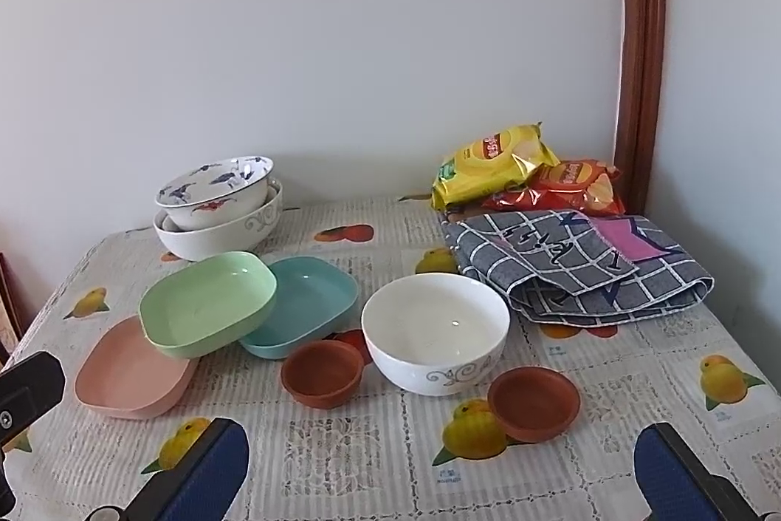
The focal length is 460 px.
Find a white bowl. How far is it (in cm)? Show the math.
Pixel: (435, 332)
Edges: (364, 334), (506, 334)
Size in the image = 506 − 364 = 142 px
True size ≈ 11.8 cm
Distance from the camera = focal length × true size / size in the image = 460 × 11.8 / 142 = 38.2 cm
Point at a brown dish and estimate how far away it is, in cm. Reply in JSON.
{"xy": [534, 402], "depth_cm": 35.4}
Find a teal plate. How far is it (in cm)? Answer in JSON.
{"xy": [316, 295], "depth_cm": 49.6}
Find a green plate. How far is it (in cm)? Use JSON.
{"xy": [205, 305], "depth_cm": 43.8}
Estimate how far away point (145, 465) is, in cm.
30.7
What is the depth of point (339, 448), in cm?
33.7
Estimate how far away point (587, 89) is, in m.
0.70
